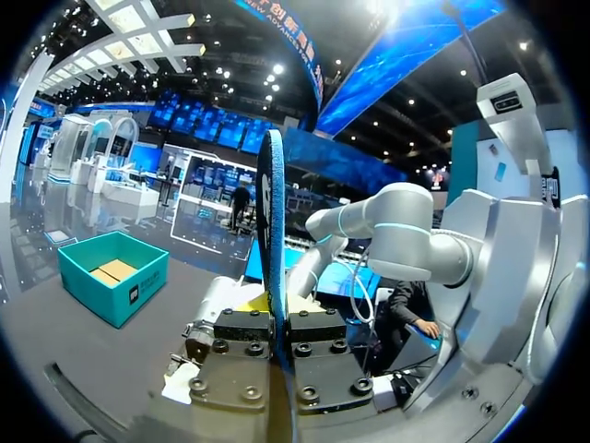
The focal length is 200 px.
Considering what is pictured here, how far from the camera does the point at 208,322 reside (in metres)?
0.388

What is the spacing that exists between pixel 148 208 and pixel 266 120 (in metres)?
4.764

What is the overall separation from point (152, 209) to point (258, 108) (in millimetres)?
4806

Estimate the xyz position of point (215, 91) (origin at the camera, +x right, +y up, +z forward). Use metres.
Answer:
(-2.583, 4.545, 5.444)

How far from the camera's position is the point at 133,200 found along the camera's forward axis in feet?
12.634

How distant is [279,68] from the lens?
3926mm

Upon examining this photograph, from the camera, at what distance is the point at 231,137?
6.019 m

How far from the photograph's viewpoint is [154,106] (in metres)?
5.077

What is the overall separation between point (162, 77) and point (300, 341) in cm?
785.3

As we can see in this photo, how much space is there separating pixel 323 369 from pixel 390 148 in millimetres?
7849

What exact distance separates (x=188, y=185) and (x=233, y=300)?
19.933 feet

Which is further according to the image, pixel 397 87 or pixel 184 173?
pixel 184 173

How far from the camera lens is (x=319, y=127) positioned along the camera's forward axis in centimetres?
559.2

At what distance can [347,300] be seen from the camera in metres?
2.733

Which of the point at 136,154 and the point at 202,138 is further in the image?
the point at 202,138

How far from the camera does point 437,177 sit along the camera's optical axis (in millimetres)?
5954

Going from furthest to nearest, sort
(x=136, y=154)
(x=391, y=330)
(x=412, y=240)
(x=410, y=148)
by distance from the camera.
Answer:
(x=410, y=148) > (x=136, y=154) > (x=391, y=330) > (x=412, y=240)

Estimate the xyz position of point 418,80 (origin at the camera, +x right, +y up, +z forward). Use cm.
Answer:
(312.0, 337.0, 298.3)

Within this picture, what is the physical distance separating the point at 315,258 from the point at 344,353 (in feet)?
1.875

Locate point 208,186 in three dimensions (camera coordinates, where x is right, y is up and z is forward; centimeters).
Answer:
(-251.5, 107.0, 575.2)

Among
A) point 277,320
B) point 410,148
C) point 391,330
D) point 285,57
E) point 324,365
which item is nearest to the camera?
point 324,365

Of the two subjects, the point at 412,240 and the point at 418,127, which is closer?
the point at 412,240

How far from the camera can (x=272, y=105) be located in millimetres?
5803
